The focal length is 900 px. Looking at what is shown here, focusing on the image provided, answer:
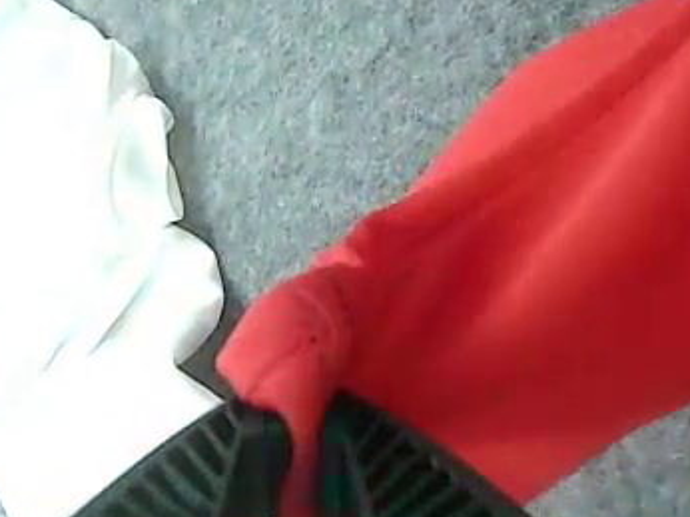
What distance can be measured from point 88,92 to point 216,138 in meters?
0.06

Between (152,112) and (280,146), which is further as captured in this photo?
(152,112)

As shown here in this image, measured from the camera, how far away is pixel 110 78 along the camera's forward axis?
0.32m

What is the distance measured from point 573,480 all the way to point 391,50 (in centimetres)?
12.7

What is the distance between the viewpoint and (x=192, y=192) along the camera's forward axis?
1.010ft

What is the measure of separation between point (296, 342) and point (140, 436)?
149mm

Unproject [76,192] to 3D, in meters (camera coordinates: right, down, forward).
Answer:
(-0.093, -0.023, 0.314)

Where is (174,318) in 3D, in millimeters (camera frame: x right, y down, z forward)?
(-51, 18, 267)

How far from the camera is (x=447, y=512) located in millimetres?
99

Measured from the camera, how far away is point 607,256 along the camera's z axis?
5.42 inches

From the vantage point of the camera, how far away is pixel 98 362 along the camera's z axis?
297 mm

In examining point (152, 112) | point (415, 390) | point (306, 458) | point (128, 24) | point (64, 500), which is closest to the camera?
point (306, 458)

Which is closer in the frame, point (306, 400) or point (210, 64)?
point (306, 400)

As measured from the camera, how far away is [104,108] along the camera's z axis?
31.8 cm

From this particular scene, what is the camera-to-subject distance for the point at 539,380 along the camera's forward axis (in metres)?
0.14

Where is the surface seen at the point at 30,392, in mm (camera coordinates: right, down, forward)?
(-110, 47, 316)

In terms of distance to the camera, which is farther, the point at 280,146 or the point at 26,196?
the point at 26,196

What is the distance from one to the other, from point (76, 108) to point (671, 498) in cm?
24.5

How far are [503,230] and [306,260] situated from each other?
12.5 cm

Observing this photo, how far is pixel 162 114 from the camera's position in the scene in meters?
0.31

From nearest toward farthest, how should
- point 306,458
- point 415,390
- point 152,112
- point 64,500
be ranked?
point 306,458 < point 415,390 < point 64,500 < point 152,112

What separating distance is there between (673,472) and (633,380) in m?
0.05

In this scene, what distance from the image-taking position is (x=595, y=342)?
14.2cm
